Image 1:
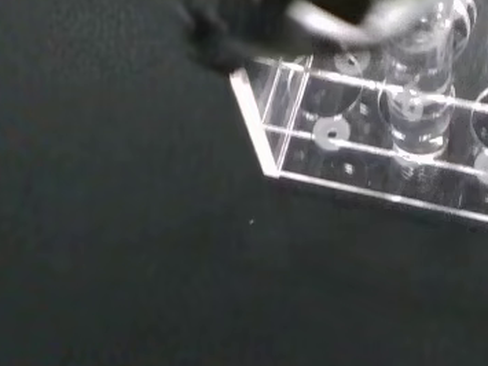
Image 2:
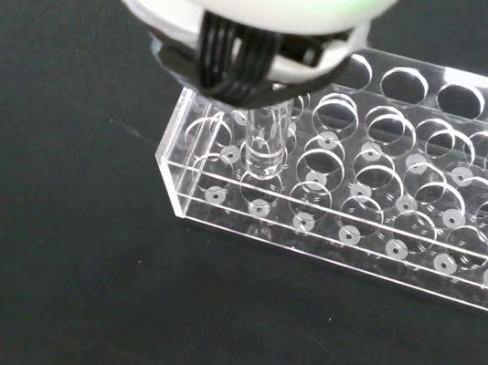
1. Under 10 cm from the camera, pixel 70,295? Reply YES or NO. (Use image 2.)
NO
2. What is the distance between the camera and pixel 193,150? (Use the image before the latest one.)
approx. 25.6 cm
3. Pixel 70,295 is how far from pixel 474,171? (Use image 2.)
approx. 21.4 cm
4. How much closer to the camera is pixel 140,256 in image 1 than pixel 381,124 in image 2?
5.7 cm
